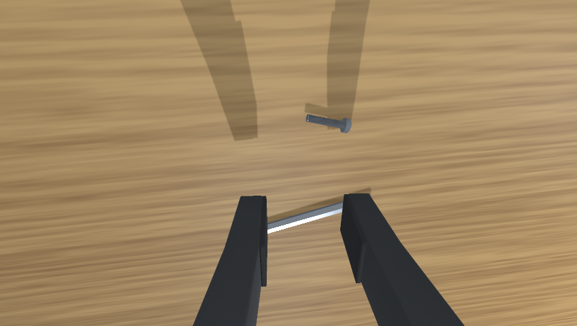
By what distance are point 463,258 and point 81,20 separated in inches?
8.83

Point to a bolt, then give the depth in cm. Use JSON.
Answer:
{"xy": [331, 122], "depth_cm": 11.1}

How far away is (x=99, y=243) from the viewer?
140mm

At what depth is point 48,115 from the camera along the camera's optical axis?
0.331ft

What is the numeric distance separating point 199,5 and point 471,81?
100 millimetres

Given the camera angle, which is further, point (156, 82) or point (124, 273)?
point (124, 273)

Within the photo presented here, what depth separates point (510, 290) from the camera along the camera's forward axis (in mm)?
223

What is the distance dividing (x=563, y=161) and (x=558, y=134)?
0.070 feet

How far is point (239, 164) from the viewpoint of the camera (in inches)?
4.83

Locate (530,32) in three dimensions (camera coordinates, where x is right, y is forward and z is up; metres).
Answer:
(0.085, 0.104, 0.046)

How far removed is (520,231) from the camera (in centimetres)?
17.7

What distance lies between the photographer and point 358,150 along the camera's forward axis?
0.413ft

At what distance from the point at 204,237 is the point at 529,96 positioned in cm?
15.6

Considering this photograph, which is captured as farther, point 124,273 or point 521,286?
point 521,286

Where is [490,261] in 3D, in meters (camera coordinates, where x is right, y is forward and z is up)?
(0.132, 0.194, -0.065)

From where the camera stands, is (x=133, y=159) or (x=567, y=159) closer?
(x=133, y=159)

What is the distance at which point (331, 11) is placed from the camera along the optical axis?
0.092 meters

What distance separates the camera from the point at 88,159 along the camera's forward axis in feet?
0.369
